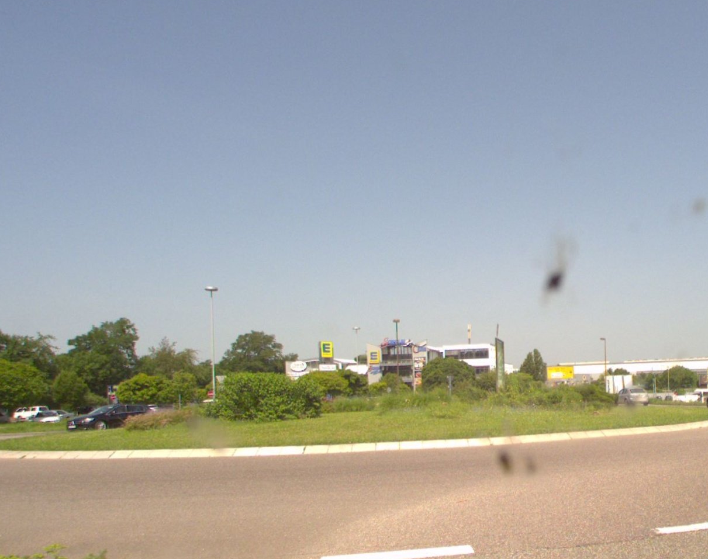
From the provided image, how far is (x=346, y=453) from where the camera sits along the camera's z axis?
12.0 meters

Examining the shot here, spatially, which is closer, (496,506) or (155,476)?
(496,506)

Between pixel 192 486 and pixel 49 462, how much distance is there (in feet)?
21.9

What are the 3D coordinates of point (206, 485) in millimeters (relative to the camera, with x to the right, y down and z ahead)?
(-2209, 3169, 9386)

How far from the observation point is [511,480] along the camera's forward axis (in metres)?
7.75

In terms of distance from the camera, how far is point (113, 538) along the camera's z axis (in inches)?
259

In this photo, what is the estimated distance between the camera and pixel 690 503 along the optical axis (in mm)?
5679

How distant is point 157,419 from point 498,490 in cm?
1619

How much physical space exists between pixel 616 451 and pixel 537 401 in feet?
31.1

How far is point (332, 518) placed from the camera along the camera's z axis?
255 inches

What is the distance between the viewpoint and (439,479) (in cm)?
833

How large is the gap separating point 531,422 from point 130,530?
10.8 m

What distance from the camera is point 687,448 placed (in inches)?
381

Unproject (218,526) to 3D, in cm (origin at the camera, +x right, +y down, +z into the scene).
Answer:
(-148, 274, 667)

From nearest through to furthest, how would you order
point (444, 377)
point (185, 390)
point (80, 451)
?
point (80, 451)
point (444, 377)
point (185, 390)

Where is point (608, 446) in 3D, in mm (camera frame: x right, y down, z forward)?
(5163, 3306, 10560)

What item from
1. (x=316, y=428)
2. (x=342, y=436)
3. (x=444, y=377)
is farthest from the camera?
(x=444, y=377)

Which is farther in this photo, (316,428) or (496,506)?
(316,428)

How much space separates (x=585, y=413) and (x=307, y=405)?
10.2 m

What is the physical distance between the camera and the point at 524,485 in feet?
24.2

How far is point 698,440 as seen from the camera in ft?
35.1

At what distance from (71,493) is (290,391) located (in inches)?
466

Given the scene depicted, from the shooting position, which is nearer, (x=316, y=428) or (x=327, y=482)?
(x=327, y=482)
